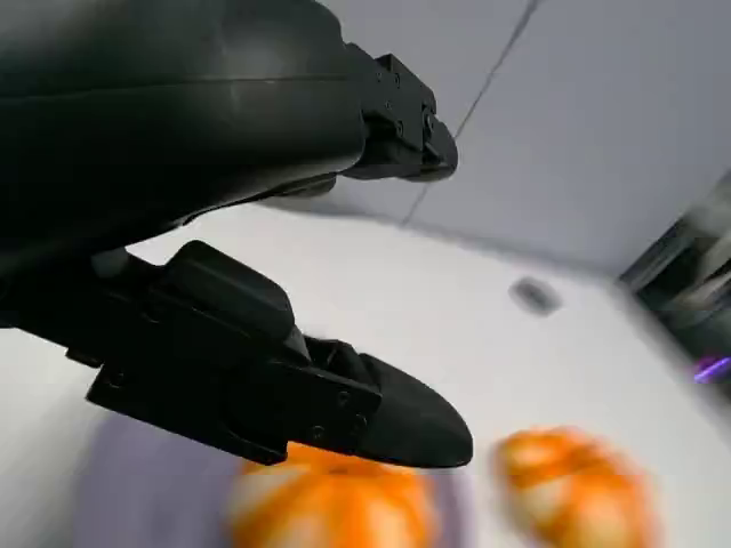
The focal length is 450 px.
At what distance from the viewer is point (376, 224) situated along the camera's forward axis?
0.49 m

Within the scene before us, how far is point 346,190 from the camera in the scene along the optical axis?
0.46 metres

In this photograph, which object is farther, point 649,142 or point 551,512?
point 649,142

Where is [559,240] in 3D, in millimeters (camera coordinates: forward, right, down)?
(524, 219, -42)

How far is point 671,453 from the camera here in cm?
37.8

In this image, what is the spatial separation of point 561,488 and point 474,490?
0.05 metres

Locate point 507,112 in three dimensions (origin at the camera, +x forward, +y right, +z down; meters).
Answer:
(0.411, 0.125, -0.151)

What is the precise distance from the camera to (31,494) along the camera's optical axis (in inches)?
7.90

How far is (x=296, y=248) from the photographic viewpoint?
1.344 ft

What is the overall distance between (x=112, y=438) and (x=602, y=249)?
0.53 m

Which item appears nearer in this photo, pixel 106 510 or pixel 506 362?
pixel 106 510

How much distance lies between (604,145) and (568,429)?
0.909 ft

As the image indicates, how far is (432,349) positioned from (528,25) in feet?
0.90

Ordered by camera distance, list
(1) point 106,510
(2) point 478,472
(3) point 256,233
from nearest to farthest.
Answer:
(1) point 106,510, (2) point 478,472, (3) point 256,233

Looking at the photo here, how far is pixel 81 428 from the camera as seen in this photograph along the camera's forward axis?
229 millimetres

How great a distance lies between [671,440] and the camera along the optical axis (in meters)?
0.39

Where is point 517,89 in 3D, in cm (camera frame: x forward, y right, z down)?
(39.7, 13.0, -16.6)

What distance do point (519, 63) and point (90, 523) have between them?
426mm

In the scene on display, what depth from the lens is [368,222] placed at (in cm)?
48.6

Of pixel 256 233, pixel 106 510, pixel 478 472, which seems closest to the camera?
pixel 106 510

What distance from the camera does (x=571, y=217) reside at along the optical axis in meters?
0.50

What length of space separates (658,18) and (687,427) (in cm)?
36.2

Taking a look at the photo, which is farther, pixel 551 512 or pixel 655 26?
pixel 655 26
